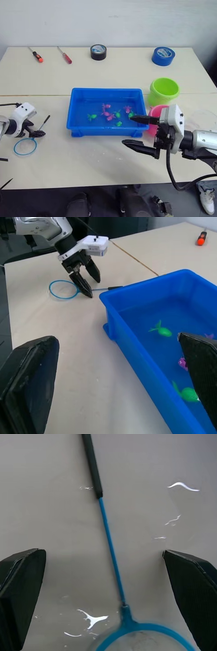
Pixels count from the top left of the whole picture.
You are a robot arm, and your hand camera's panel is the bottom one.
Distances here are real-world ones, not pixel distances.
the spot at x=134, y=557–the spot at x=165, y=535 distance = 2.3 cm
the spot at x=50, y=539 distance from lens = 9.8 cm
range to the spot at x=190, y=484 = 11.1 cm
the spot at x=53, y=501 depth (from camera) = 9.8 cm
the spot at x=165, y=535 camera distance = 10.7 cm
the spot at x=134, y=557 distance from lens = 10.4 cm
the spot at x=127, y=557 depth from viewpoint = 10.4 cm
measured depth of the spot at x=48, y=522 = 9.8 cm
